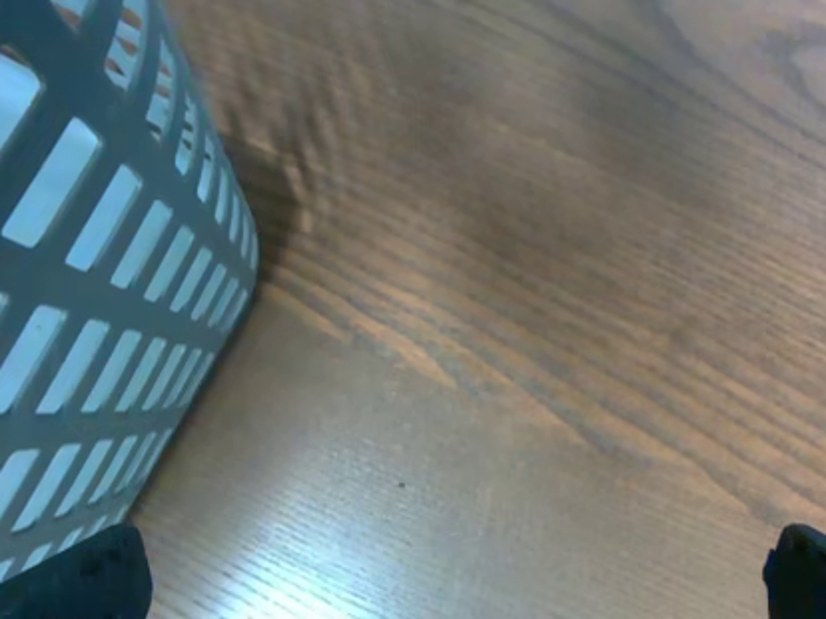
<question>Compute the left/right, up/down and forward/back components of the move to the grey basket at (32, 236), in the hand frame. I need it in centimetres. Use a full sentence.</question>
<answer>Getting the fingertips onto the grey basket at (32, 236) requires moving 8.0 cm to the left, 3.5 cm up and 4.9 cm forward.</answer>
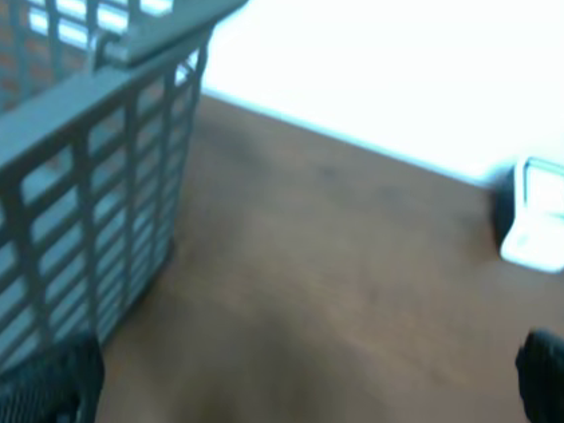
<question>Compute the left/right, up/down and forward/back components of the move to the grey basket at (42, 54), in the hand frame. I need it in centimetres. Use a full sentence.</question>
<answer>Getting the fingertips onto the grey basket at (42, 54) requires moving 20.5 cm to the left, 2.8 cm up and 28.1 cm forward.</answer>
